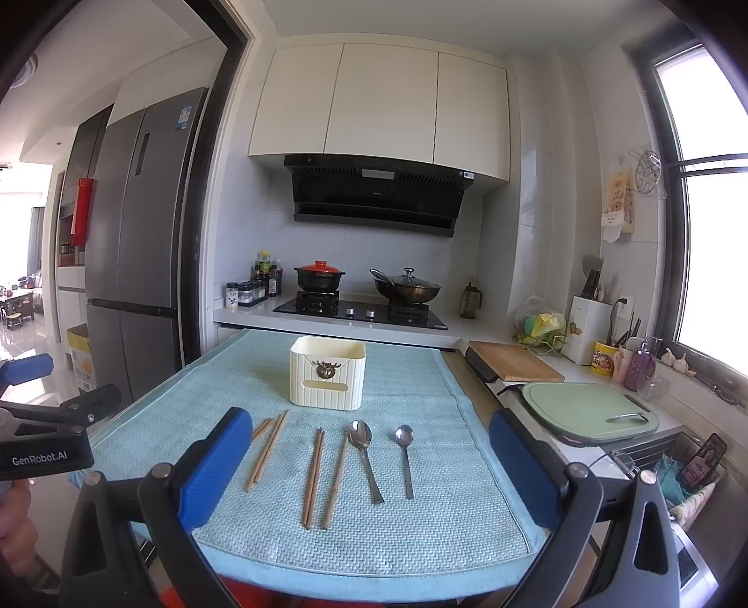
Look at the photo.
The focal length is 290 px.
I need the width of the cream utensil holder at (326, 376). A rough figure will do. Say it as you would aloud.
Sixteen centimetres

Tell me which of the stove at (312, 305) and the cream utensil holder at (326, 376) sits nearer to the lens.
The cream utensil holder

Which one's nearer, the wooden board at (515, 364) or the larger spoon at (359, 429)?
The larger spoon

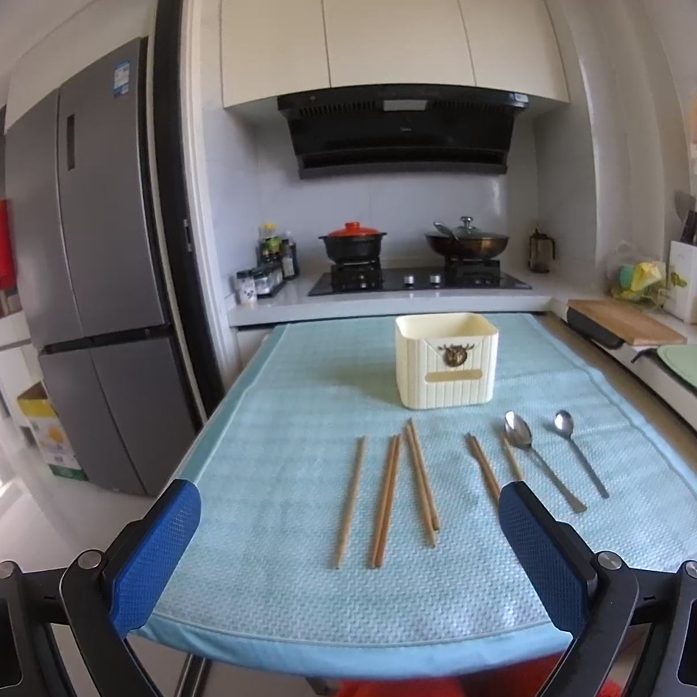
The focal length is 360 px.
Tell me which of the red-lidded pot and the cream utensil holder sits nearer to the lens.
The cream utensil holder

Which one's nearer, the light blue towel or the grey fridge?
The light blue towel

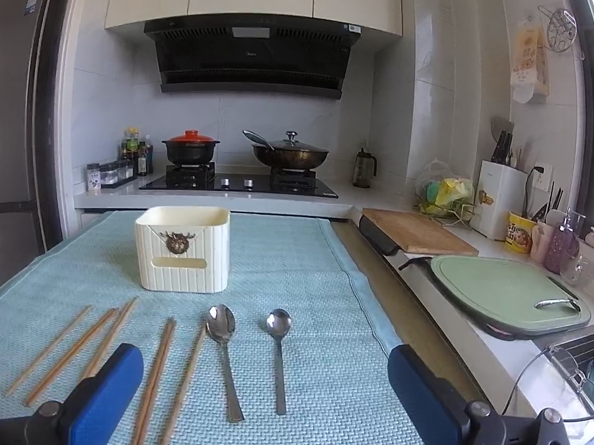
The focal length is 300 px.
Tell me which of the red lid at (192, 135) and the larger spoon at (219, 320) sits nearer to the lens.
The larger spoon

Which one's nearer, the smaller spoon at (278, 323) or the stove at (181, 176)?
The smaller spoon

